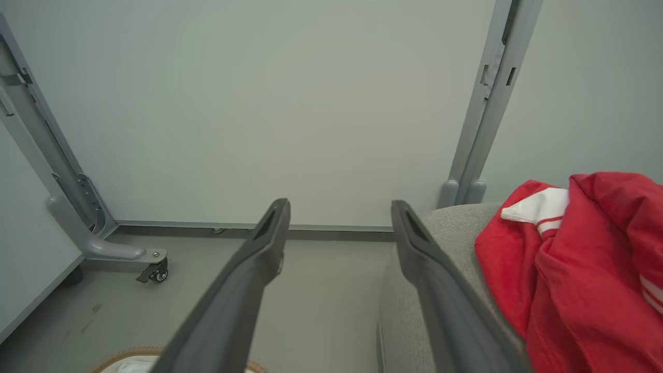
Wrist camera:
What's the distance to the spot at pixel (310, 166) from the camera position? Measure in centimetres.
About 62.2 cm
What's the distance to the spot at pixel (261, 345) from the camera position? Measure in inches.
About 20.5 in
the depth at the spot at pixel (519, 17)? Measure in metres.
About 0.450 m
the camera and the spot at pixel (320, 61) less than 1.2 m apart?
Yes
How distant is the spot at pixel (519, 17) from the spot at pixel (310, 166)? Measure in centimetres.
About 51.0 cm
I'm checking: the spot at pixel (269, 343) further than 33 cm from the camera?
Yes
